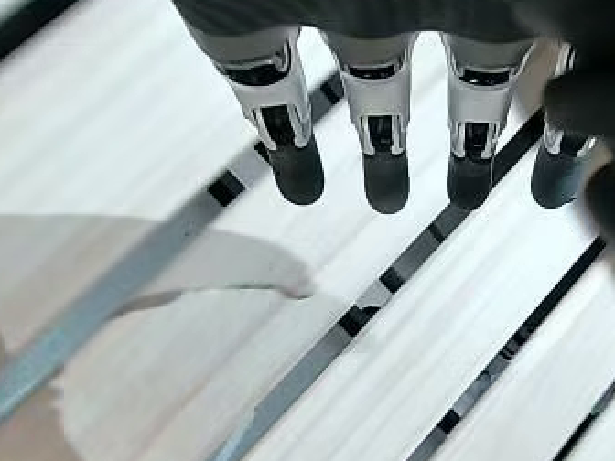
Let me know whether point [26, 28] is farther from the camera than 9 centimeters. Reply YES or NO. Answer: YES.
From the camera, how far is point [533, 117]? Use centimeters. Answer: It's roughly 24.0 centimeters from the lens.
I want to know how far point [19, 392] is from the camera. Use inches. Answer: About 7.5 inches from the camera.
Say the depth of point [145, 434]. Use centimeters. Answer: The depth is 20.1 centimeters.
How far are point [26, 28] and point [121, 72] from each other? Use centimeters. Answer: 2.4 centimeters
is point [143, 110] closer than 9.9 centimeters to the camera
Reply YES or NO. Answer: NO.
